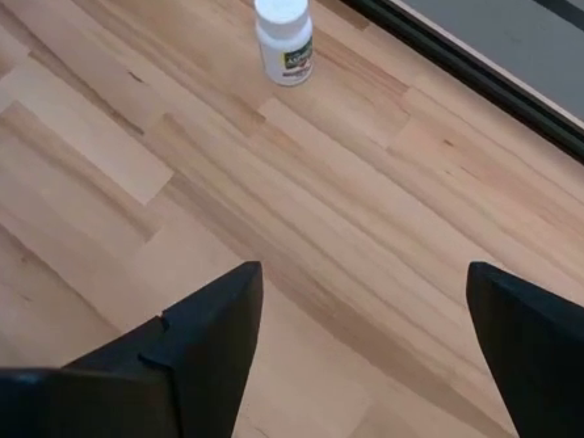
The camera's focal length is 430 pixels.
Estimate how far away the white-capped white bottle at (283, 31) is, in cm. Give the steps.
True span ≈ 4.6 cm
Endpoints: (257, 33), (311, 30)
Span in pixels = √((311 − 257)² + (33 − 30)²) = 54 px
Distance = focal length × true span ÷ span in pixels = 430 × 4.6 ÷ 54 = 36.6 cm
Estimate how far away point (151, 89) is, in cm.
42.6
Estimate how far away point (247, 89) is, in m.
0.428
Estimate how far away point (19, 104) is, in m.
0.417
